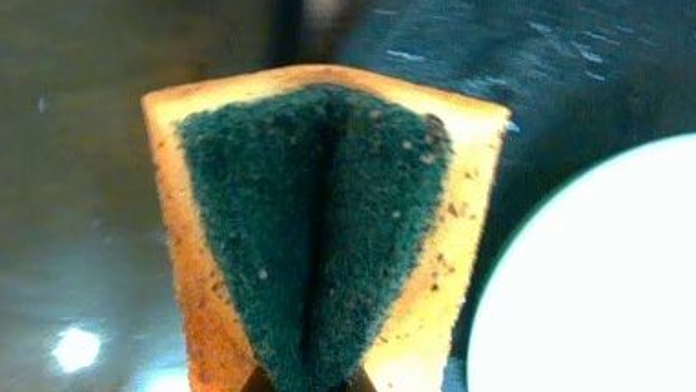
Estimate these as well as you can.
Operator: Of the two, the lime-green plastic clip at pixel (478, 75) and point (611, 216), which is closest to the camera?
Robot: There isn't a lime-green plastic clip in this view.
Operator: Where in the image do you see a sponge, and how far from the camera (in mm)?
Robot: (323, 236), 88 millimeters
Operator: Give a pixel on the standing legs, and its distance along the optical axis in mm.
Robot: I can't spot any standing legs.
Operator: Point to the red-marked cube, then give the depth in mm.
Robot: I can't spot any red-marked cube.
